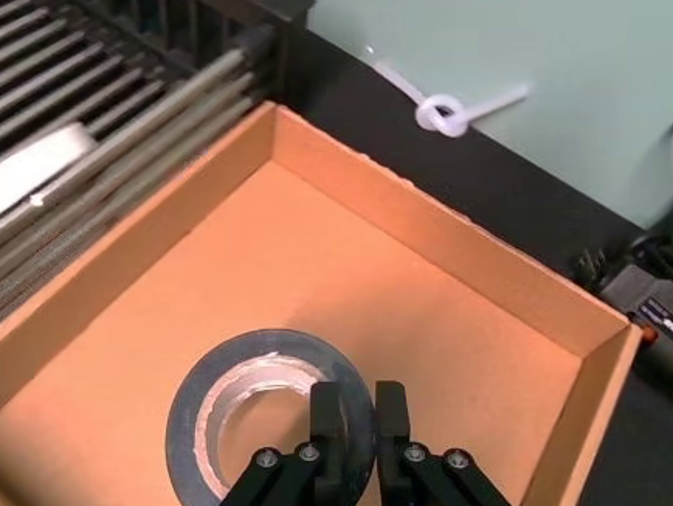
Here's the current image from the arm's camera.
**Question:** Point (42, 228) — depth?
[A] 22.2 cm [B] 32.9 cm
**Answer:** A

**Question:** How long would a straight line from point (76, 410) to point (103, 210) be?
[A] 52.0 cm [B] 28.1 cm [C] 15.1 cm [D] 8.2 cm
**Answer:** D

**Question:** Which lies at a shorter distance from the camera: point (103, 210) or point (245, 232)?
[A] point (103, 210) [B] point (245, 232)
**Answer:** A

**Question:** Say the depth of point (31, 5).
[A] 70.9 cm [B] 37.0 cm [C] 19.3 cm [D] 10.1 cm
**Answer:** B

